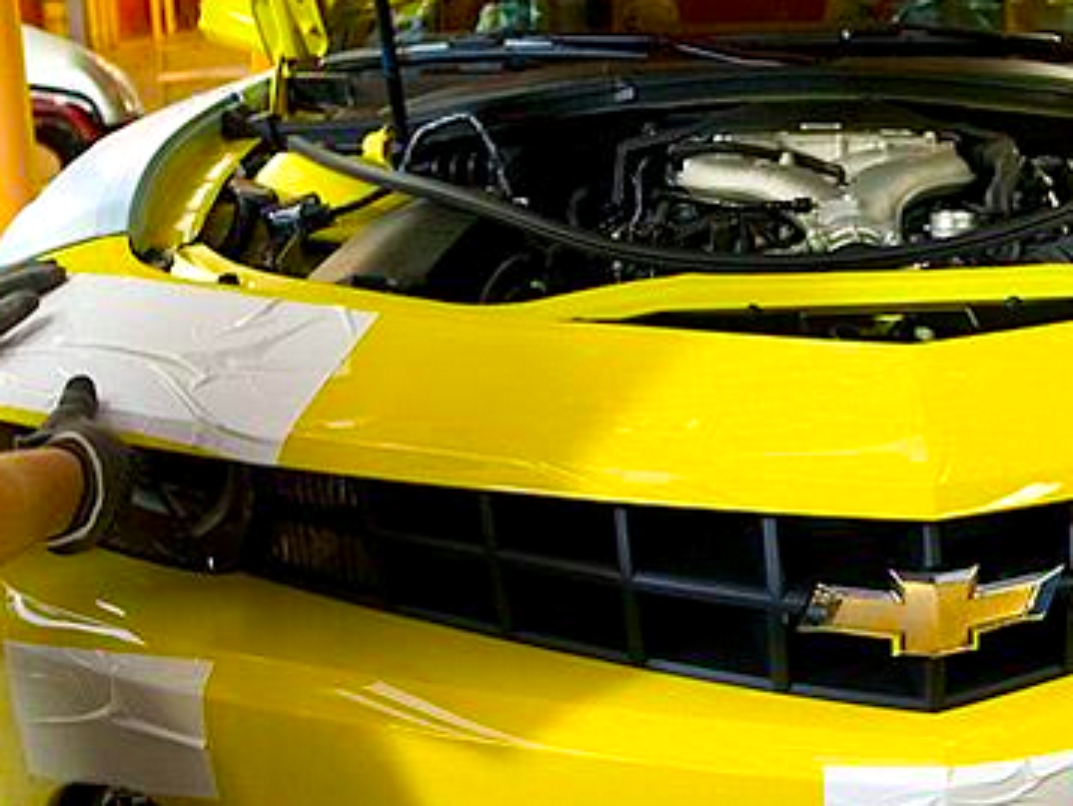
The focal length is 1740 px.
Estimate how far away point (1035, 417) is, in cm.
153.6
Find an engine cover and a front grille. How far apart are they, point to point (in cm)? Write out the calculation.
Engine cover: at (828, 181), depth ≈ 236.4 cm
Front grille: at (774, 564), depth ≈ 151.9 cm
Offset across the image ≈ 37.1 cm
Depth offset = 236.4 − 151.9 = 84.5 cm
Straight-line distance = √(offset across the image² + depth offset²) = √(37.1² + 84.5²) = 92.3 cm
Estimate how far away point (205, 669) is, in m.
1.531
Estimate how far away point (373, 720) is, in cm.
151.0
